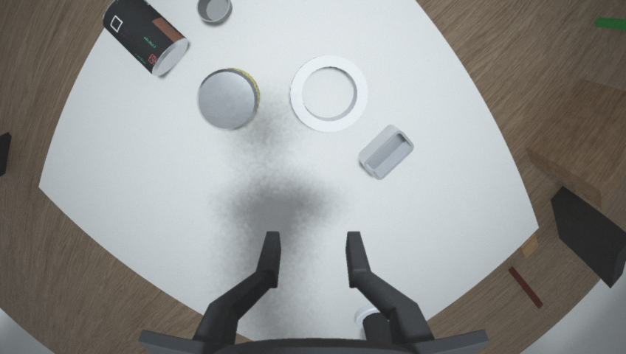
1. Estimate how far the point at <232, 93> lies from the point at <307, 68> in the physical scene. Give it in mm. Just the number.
103
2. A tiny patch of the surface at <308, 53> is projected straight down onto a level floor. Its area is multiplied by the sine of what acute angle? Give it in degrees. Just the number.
90
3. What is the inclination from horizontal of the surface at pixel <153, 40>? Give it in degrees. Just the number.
18
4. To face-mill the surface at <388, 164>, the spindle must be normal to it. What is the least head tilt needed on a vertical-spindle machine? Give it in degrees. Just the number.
89
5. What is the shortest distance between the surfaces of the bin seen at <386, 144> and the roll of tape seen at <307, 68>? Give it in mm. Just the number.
49
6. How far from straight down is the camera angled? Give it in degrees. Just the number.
25
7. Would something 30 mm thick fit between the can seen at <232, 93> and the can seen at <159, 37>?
yes
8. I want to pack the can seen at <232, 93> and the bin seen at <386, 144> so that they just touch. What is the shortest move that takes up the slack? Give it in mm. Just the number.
168
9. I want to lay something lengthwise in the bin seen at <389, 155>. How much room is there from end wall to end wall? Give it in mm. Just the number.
69
